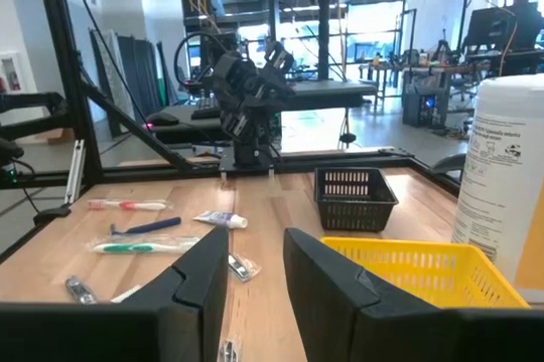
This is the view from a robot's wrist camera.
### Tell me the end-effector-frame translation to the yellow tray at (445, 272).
21.1 cm right; 14.9 cm down; 18.6 cm forward

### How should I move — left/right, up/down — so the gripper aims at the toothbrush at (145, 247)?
13.4 cm left; 19.5 cm down

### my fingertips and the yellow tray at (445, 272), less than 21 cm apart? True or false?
false

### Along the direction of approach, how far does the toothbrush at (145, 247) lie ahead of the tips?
30.8 cm

